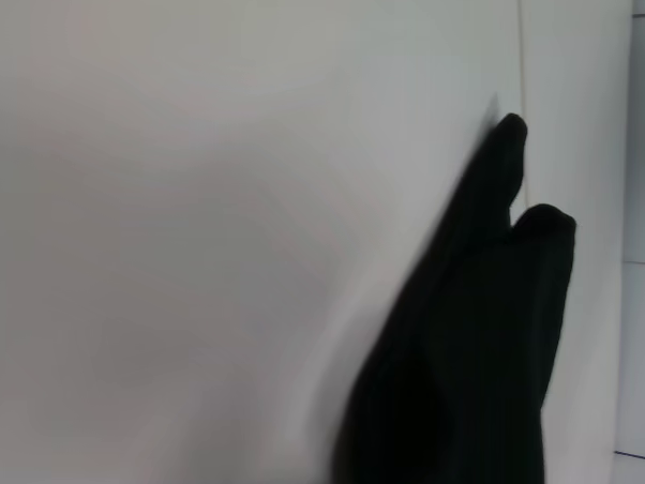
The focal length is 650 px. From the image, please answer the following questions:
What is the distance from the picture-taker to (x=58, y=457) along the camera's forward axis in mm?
96

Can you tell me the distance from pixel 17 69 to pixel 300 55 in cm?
7.5

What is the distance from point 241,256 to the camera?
0.439ft

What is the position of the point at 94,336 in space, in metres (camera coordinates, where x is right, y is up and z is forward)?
(-0.035, -0.015, 0.101)

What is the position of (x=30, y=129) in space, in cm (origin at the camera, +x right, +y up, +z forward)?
(-3.9, 1.5, 8.9)

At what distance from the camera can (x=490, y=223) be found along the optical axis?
0.284 m

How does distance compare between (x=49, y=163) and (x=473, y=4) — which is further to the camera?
(x=473, y=4)

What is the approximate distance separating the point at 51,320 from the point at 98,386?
0.048 ft

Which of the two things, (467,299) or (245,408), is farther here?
(467,299)

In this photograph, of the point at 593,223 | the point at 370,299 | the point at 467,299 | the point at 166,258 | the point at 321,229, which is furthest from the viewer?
the point at 593,223

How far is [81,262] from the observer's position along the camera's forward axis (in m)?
0.098

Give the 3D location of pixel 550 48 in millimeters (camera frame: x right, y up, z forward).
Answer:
(138, 118, 403)

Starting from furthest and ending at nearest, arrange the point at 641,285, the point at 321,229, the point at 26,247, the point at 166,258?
the point at 641,285
the point at 321,229
the point at 166,258
the point at 26,247

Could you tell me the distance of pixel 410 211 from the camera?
220mm

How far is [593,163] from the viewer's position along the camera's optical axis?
2.002 ft

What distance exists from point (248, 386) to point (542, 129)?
0.318 metres

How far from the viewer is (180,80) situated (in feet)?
0.375

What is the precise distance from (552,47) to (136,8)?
360mm

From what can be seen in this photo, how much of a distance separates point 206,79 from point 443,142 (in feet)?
0.460

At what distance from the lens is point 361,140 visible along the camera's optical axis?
0.182 meters

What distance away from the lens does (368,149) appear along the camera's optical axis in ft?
0.609

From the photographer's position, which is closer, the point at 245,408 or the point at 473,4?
the point at 245,408
